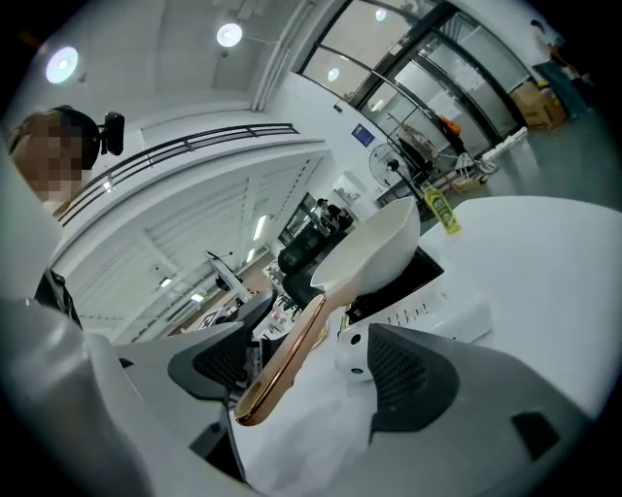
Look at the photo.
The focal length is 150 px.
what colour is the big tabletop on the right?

the tabletop is white.

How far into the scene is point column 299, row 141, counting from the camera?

8 feet

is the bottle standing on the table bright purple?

no, the bottle is yellow-green.

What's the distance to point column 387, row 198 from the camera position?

10 feet

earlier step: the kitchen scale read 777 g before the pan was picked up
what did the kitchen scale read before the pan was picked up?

777 g

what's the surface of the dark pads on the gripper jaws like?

they have a ridged, textured patch on them.

